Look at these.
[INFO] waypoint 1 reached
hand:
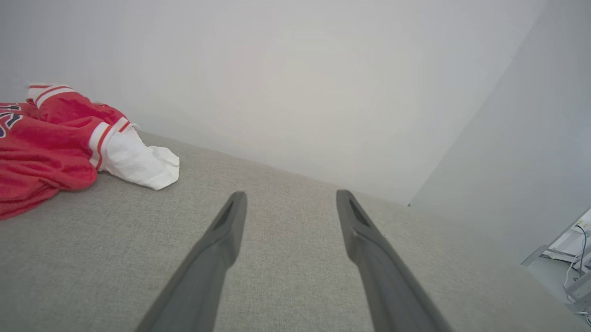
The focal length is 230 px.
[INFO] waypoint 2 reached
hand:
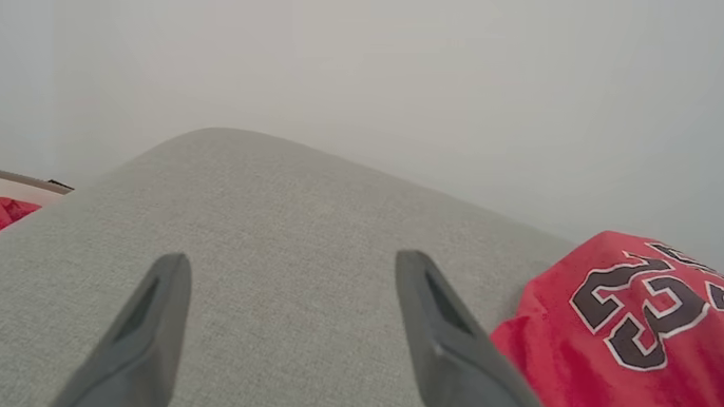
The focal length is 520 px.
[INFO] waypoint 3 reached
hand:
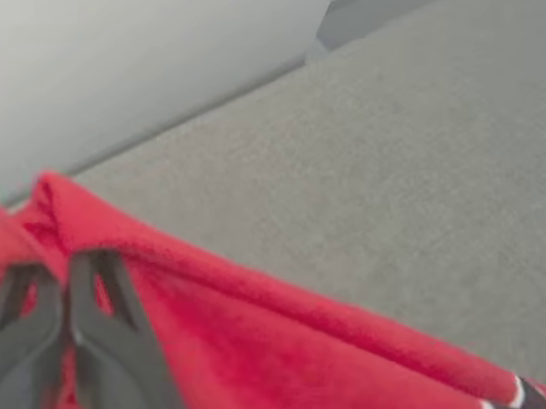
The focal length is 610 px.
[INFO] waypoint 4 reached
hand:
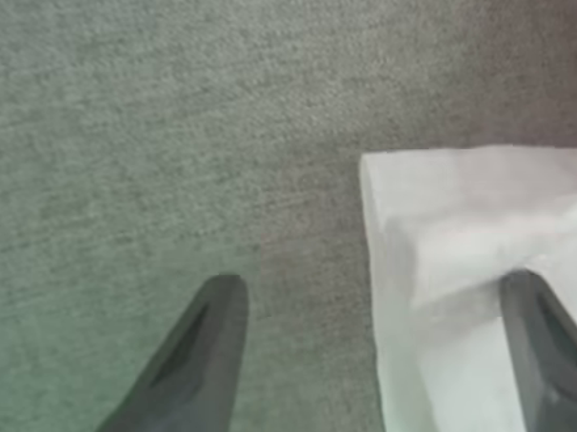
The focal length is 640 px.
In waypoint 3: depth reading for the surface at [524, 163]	38.9 cm
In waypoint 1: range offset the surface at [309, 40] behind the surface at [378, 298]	47.2 cm
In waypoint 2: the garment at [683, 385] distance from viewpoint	29.8 cm
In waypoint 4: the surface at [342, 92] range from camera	12.2 cm
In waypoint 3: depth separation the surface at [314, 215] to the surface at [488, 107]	7.8 cm
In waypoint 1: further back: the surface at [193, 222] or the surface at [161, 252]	The surface at [193, 222]
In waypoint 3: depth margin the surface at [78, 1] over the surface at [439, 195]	5.6 cm
